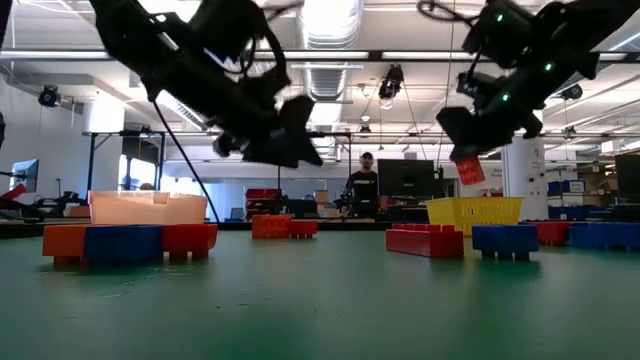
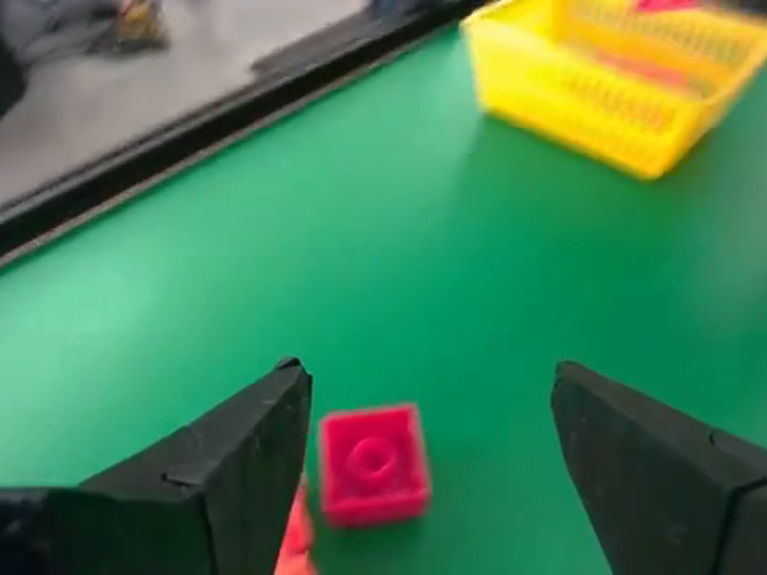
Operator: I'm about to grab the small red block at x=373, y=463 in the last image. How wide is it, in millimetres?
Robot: 36
